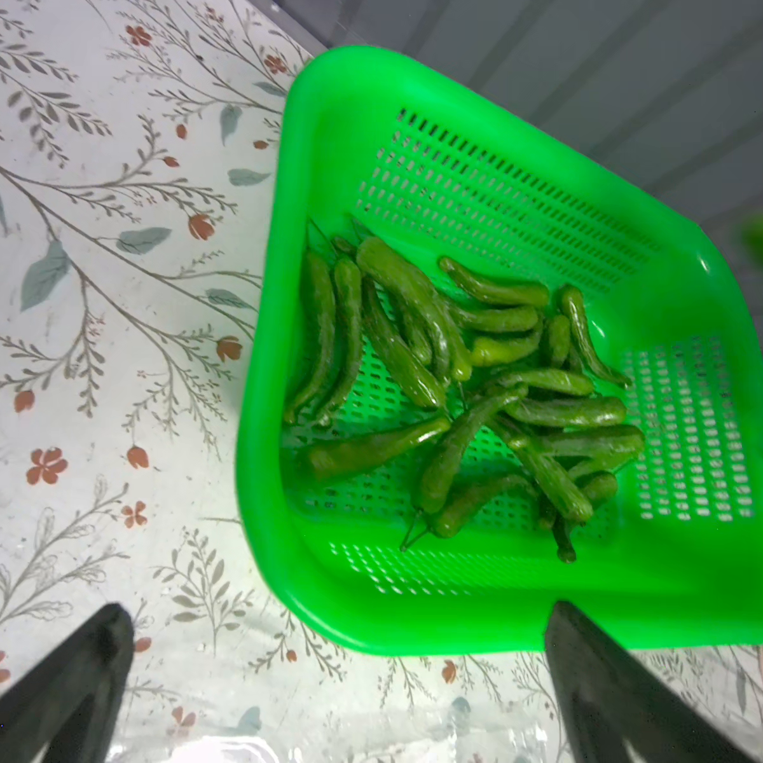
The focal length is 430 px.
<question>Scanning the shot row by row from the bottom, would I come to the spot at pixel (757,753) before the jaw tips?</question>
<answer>Yes.</answer>
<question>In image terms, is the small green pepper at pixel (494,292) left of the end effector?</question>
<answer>No</answer>
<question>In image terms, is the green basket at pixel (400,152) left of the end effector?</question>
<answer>No</answer>
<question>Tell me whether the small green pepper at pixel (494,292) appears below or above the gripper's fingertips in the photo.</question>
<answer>The small green pepper at pixel (494,292) appears above the gripper's fingertips in the photo.</answer>
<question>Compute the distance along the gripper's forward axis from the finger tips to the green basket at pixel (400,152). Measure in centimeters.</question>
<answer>About 22.8 cm.</answer>
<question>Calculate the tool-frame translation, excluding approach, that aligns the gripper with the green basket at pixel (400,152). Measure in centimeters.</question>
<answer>The gripper should go 4.1 cm to the right and 8.7 cm up.</answer>
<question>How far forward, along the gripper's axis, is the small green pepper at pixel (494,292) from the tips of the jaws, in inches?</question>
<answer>Close to 10.0 in.</answer>
